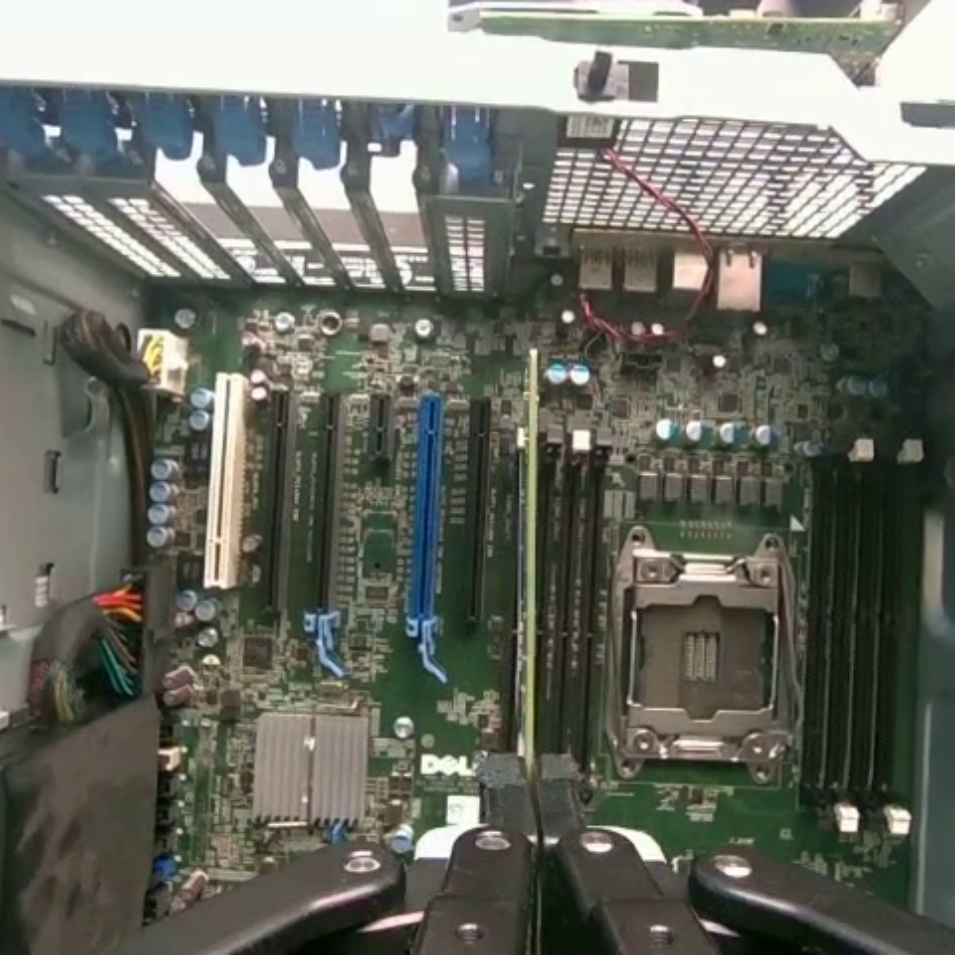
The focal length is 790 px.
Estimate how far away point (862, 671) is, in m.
0.322
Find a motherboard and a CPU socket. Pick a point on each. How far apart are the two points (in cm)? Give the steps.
Motherboard: at (613, 542), depth ≈ 32.3 cm
CPU socket: at (701, 655), depth ≈ 32.2 cm
Difference in the image plane ≈ 5.9 cm
Depth difference = 32.3 - 32.2 = 0.1 cm
Straight-line distance = sqrt(difference in the image plane^2 + depth difference^2) = sqrt(5.9^2 + 0.1^2) = 5.9 cm
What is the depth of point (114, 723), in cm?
26.3
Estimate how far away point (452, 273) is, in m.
0.293
